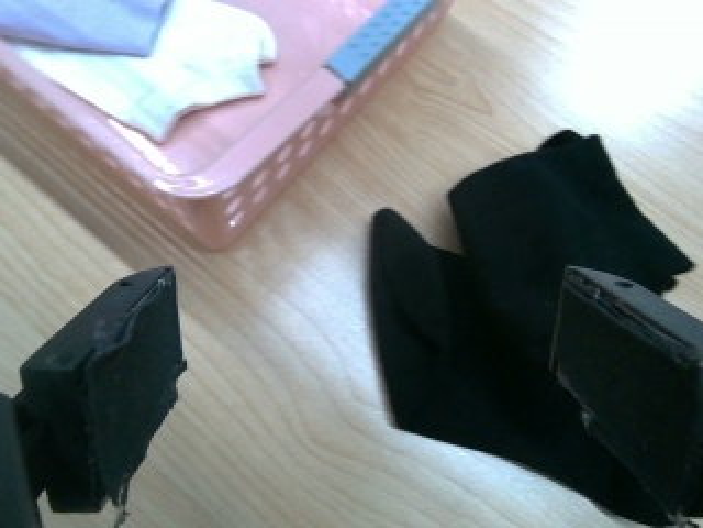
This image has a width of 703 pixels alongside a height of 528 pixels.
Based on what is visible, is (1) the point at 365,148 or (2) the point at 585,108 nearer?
(1) the point at 365,148

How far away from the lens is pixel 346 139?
0.242 meters

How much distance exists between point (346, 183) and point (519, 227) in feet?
0.272

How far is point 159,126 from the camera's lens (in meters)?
0.224

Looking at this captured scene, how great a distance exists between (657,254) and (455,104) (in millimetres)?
120

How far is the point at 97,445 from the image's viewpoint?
0.064 meters

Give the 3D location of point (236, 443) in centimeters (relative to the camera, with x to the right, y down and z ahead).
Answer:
(-4.8, 7.4, 19.4)

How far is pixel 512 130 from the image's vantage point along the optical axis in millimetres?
256

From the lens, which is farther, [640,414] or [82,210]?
[82,210]

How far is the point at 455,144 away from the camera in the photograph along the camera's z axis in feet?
0.818

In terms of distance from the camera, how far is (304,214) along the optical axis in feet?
0.746

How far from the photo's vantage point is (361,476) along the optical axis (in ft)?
0.646

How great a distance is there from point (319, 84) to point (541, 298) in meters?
0.116

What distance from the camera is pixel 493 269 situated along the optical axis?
7.79 inches

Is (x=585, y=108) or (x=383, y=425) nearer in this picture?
(x=383, y=425)

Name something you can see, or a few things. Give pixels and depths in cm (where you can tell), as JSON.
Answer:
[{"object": "black socks", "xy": [506, 331], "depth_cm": 19.1}, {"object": "pink basket", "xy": [222, 207]}]

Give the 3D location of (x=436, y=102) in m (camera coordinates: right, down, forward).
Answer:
(0.044, -0.086, 0.255)
